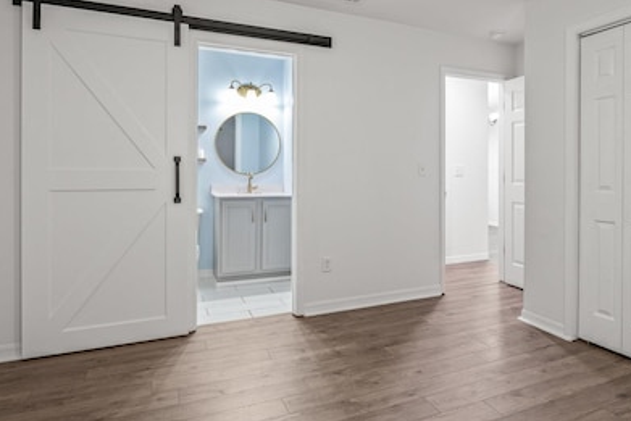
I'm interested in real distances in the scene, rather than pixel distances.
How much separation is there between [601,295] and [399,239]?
5.78 feet

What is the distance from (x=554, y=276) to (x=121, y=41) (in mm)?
3525

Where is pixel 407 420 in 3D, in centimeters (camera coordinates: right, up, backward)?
(46, -101, -223)

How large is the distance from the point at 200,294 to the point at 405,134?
2.57m

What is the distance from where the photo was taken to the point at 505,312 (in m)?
3.73

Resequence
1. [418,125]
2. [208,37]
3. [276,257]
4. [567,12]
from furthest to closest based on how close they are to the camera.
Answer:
[276,257] → [418,125] → [208,37] → [567,12]

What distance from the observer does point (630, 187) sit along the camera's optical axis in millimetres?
2594

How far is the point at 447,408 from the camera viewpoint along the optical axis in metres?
2.30

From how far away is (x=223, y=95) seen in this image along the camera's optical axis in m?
5.34

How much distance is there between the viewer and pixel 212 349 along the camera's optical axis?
10.8 feet

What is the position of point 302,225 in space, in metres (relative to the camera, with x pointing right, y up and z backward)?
(-0.08, -0.11, -3.85)

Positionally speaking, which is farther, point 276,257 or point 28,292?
point 276,257

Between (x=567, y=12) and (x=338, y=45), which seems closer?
(x=567, y=12)

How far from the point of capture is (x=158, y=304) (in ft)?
11.5

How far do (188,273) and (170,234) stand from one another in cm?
32

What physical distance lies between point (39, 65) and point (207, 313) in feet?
7.30

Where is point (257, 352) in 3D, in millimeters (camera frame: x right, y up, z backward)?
(-358, -934, -3185)

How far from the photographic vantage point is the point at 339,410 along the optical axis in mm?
2365

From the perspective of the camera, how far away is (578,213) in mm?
2966

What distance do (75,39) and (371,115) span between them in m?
2.26

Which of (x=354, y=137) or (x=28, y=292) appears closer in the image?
(x=28, y=292)

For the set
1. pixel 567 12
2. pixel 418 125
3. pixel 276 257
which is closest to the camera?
pixel 567 12

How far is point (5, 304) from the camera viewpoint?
324 centimetres
